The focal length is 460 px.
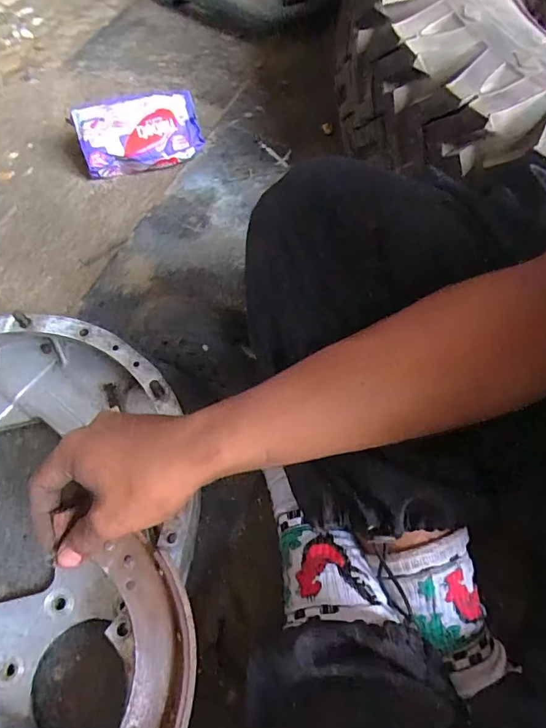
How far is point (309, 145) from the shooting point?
0.677 meters

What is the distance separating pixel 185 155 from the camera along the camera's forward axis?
63.6cm

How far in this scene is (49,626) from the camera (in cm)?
39.8

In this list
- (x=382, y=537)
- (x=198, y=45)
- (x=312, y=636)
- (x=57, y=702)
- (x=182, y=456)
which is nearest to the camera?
(x=182, y=456)

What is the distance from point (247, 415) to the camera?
27.8cm

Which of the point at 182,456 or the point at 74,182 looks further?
the point at 74,182

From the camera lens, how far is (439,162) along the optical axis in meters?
0.459

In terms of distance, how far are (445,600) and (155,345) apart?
31.5 cm

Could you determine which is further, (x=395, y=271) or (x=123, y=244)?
(x=123, y=244)

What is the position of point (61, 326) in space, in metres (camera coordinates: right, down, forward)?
(-0.210, -0.037, 0.461)

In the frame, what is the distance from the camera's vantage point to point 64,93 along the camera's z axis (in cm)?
70.4

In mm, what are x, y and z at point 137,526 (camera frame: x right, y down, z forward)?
(-82, 98, 280)

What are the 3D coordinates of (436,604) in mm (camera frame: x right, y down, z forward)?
(124, 183, 352)

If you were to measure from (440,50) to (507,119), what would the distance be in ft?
0.320

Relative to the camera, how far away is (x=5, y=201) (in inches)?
23.59

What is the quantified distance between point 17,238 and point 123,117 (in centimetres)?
20.8

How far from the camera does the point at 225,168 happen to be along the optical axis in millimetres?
655

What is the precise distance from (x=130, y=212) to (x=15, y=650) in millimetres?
500

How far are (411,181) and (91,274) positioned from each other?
38.2 centimetres

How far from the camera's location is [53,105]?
68.7 cm

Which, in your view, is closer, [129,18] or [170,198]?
[170,198]

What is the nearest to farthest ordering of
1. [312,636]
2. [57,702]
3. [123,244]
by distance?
1. [312,636]
2. [57,702]
3. [123,244]

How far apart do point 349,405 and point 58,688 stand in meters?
0.349
